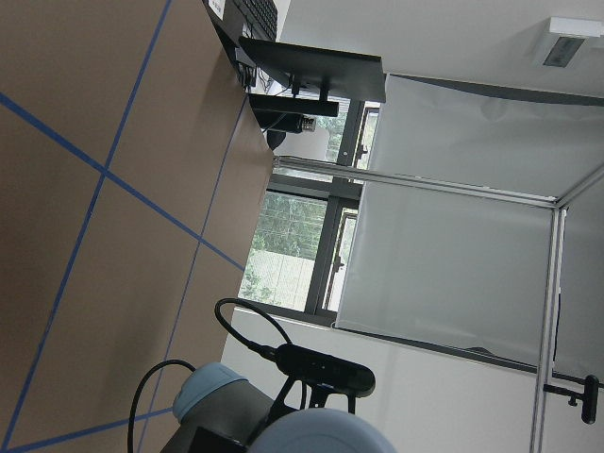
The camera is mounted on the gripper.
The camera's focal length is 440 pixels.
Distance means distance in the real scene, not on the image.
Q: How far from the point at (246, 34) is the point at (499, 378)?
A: 79.9 in
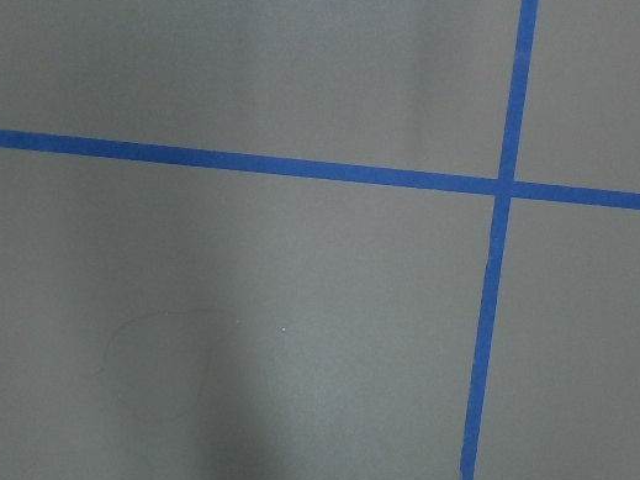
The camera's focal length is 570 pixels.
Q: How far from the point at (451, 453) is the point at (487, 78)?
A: 9.2 in
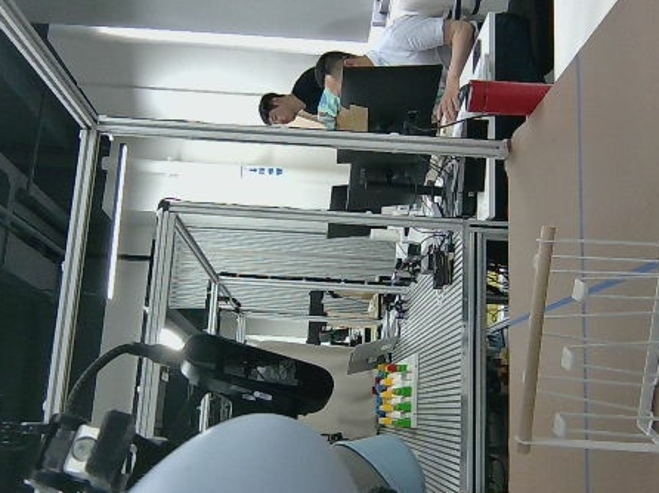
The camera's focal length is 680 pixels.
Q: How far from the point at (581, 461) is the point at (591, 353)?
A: 6.3 in
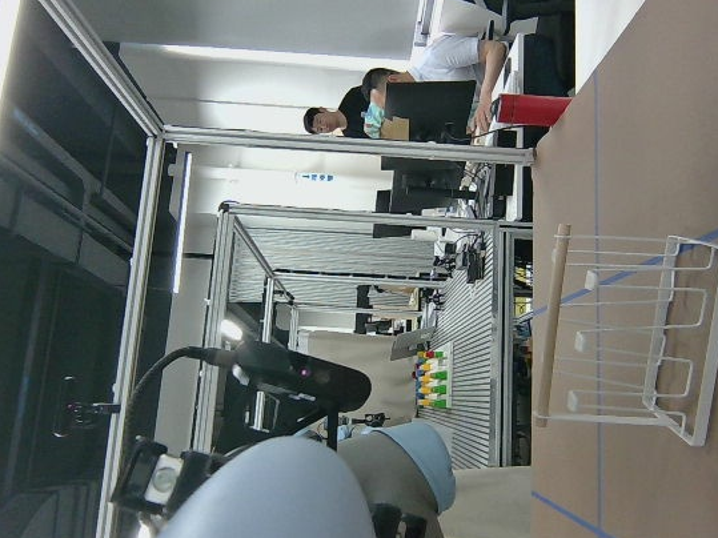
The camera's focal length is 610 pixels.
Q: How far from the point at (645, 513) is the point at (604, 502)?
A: 5.4 in
